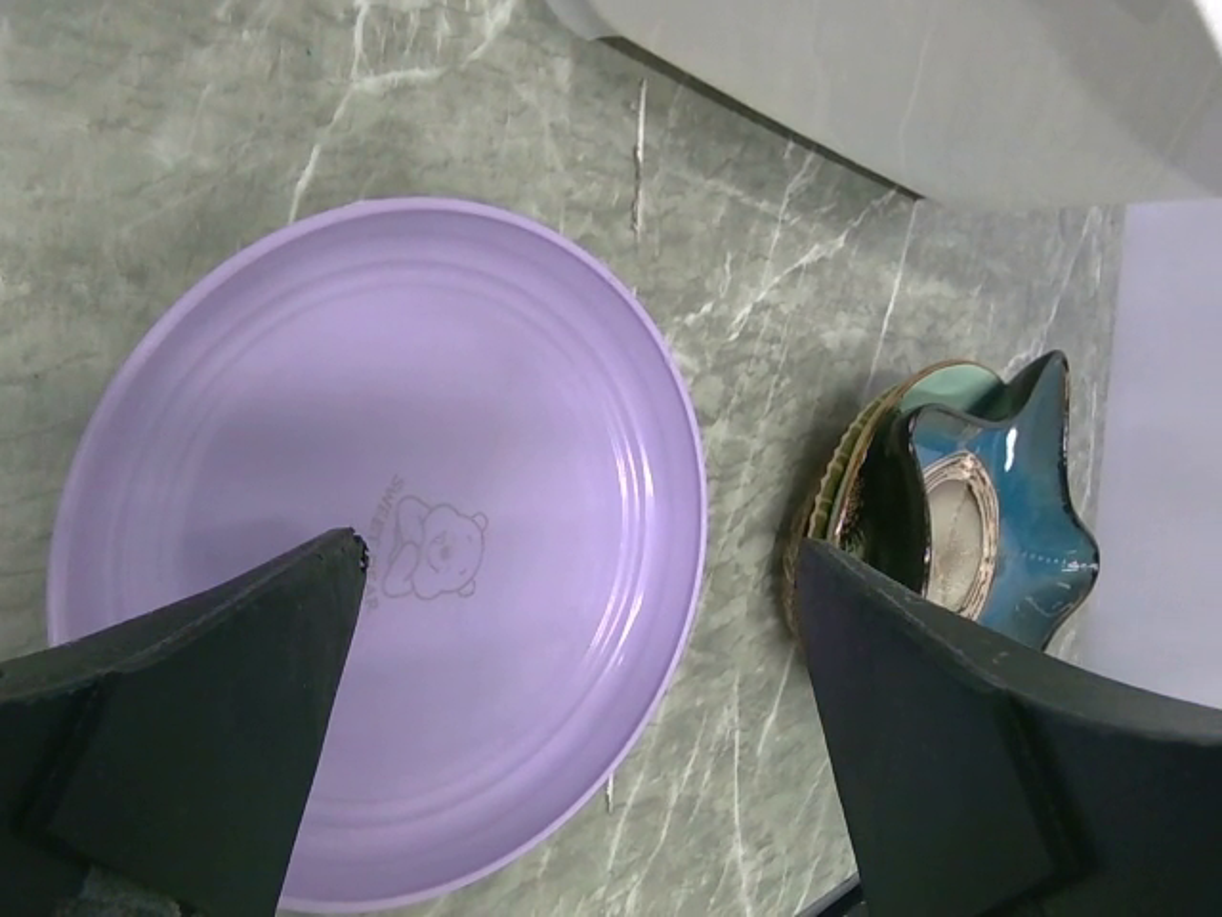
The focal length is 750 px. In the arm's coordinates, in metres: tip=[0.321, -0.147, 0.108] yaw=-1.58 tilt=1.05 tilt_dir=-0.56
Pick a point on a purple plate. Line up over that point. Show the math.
Purple plate: at (422, 373)
Where the gripper would land: (371, 508)
Gap right in the picture: about 0.017 m
Gap up in the picture: about 0.040 m
Picture right, in the arm's axes = (cos(yaw), sin(yaw)) = (cos(-1.58), sin(-1.58)) = (-0.009, -1.000)
Picture up, in the arm's axes = (-sin(yaw), cos(yaw)) = (1.000, -0.009)
Move = gap right * picture right + gap up * picture up = 0.017 * (-0.009, -1.000) + 0.040 * (1.000, -0.009) = (0.040, -0.017) m
Target = tip + move = (0.321, -0.147) + (0.040, -0.017) = (0.361, -0.164) m
Length of the move = sqrt(0.040^2 + (-0.017)^2) = 0.043 m
Lined up already (within 0.02 m)? 0.043 >= 0.02, so no
